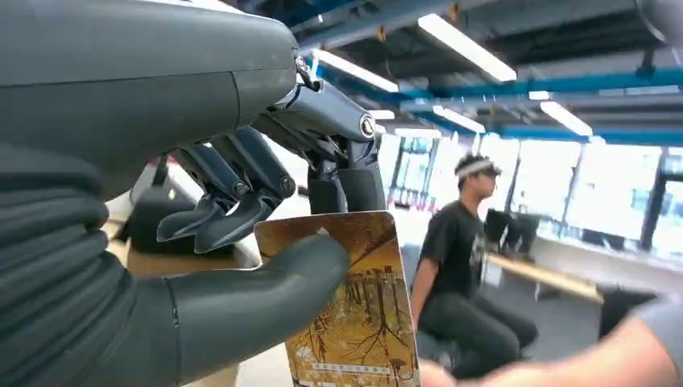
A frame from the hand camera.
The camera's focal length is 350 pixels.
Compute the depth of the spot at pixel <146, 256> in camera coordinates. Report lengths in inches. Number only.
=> 26
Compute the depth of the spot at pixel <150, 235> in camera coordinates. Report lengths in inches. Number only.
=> 26
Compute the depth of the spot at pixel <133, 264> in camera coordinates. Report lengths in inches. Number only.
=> 25
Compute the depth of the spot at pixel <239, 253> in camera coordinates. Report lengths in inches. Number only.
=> 29
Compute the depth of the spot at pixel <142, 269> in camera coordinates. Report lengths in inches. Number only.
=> 25
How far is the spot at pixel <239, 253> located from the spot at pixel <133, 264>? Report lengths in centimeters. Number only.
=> 20
